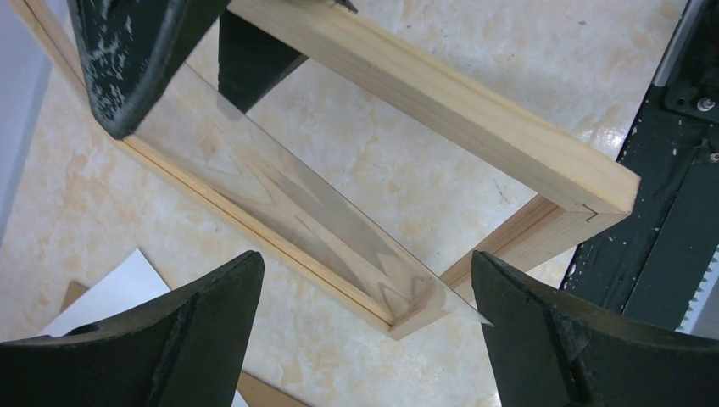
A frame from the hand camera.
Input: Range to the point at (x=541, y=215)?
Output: About 17.1cm
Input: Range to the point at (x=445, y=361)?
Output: About 42.4cm
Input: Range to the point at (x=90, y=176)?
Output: About 49.0cm
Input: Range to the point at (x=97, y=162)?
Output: About 48.8cm
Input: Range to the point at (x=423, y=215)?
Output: About 42.0cm
